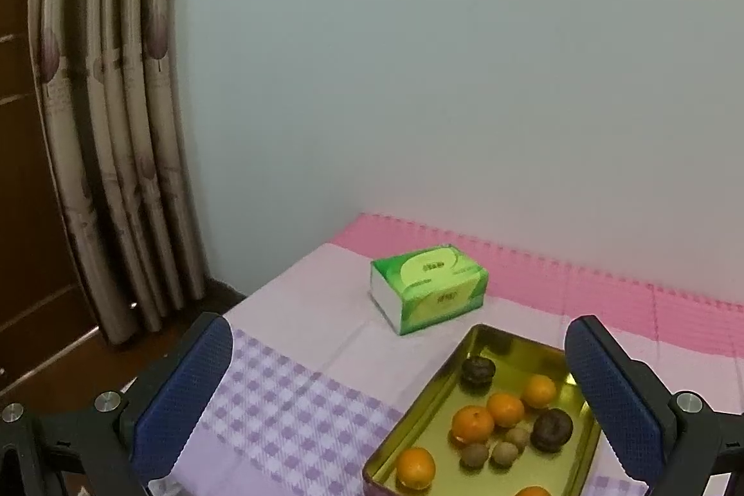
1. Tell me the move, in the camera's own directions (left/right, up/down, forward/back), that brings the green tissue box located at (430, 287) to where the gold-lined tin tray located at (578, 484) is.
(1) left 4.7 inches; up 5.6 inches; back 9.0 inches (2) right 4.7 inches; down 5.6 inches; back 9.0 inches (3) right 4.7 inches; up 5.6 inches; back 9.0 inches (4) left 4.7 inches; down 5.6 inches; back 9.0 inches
2
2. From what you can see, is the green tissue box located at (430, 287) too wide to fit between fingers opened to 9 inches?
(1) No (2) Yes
1
